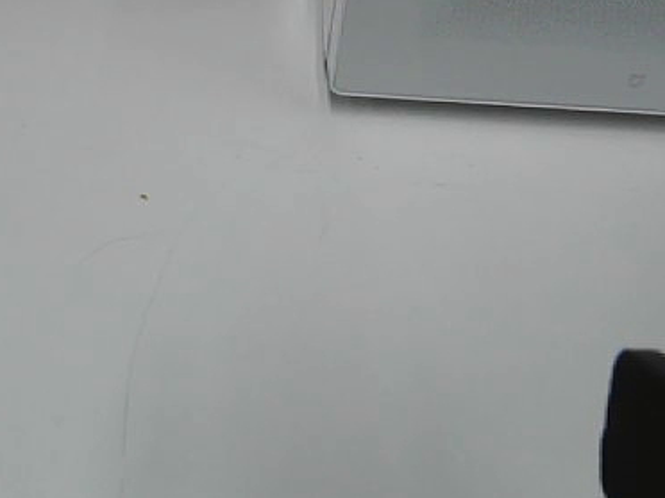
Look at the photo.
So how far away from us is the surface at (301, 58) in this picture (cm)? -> Somewhere near 58.3 centimetres.
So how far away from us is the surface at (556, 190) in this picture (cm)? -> Somewhere near 52.6 centimetres.
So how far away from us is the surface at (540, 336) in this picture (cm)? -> Somewhere near 45.8 centimetres.
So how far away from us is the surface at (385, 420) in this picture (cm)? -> Somewhere near 41.7 centimetres.
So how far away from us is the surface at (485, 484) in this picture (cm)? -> Somewhere near 40.2 centimetres.
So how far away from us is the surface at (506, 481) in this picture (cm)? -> Somewhere near 40.5 centimetres.
